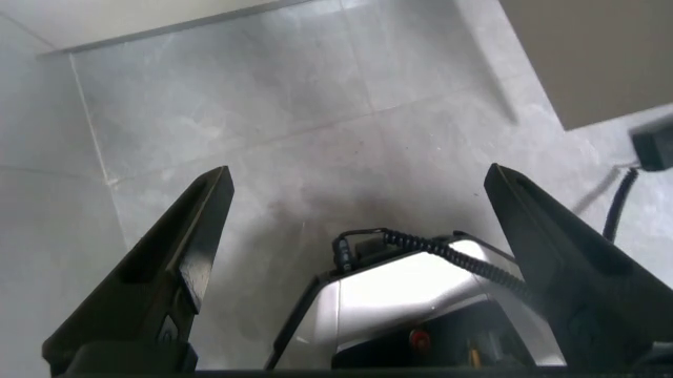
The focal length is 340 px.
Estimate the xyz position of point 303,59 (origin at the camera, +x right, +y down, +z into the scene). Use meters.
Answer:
(-0.068, -0.283, 0.715)

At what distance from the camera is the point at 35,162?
0.474 meters

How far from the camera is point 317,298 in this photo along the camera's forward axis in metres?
0.446

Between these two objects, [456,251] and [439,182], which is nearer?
[456,251]

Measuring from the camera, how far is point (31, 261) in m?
0.429

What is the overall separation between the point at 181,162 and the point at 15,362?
0.400 metres

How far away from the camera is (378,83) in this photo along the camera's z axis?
2.427 feet

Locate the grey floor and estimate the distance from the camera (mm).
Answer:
(314, 95), 721 mm

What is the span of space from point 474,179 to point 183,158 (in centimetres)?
62.3

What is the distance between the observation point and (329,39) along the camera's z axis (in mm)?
723

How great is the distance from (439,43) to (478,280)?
53.8cm

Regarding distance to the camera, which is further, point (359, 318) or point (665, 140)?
point (665, 140)

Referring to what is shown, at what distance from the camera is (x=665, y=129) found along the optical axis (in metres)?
0.764

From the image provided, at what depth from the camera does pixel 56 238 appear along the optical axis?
48.1 centimetres

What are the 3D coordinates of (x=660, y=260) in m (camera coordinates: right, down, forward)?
(0.786, 0.163, 0.811)

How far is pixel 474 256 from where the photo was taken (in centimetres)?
47.7

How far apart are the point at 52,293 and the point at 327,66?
60.9 centimetres
